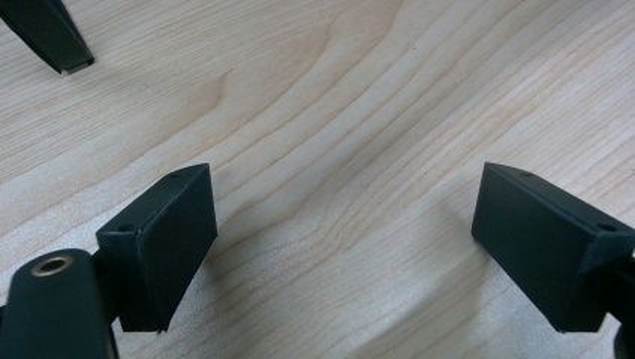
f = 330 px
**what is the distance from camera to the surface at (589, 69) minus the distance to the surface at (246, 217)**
It's 2.5cm deeper.

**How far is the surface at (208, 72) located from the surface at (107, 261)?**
roughly 10.2cm

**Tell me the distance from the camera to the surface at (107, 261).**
Close to 6.4cm.

